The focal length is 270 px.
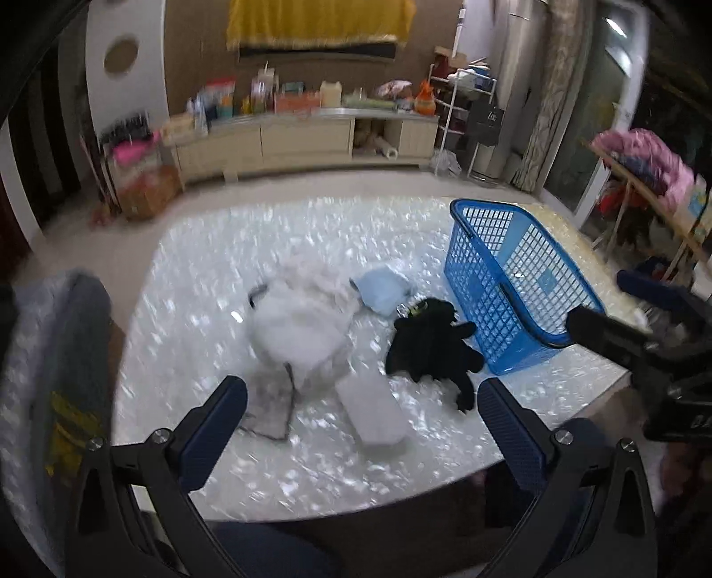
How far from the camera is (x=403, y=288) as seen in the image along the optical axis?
42.9 cm

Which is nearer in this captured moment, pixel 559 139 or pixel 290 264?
pixel 290 264

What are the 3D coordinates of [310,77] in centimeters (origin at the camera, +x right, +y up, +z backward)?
(-32.2, 146.4, -134.8)

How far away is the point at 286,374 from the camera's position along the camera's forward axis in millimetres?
323

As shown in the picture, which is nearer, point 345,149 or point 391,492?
point 391,492

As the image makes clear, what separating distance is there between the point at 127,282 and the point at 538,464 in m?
1.448

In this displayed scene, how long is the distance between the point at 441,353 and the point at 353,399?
0.391 ft

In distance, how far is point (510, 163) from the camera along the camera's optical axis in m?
1.782

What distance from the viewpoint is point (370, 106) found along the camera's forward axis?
4.547ft

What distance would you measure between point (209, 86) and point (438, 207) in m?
1.733

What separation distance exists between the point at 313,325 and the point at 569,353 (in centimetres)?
43.1

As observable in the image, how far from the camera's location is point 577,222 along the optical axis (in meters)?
1.587

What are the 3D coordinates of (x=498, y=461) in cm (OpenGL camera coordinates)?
(17.4, -20.5, -26.2)

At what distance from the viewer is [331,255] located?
0.476 metres

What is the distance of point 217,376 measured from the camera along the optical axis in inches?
12.22

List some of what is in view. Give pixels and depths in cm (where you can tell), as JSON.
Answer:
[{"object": "black plush toy", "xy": [430, 345], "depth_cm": 32.6}, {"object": "empty blue mesh basket", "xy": [516, 285]}, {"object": "shiny white table", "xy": [267, 249], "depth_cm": 47.5}, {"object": "crumpled white cloth", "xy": [303, 320], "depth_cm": 33.9}, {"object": "grey rag", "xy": [269, 411], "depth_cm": 29.0}, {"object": "pale blue folded cloth", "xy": [385, 291], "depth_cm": 42.0}]

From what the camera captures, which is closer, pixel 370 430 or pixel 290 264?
pixel 370 430

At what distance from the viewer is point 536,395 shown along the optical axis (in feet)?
1.046
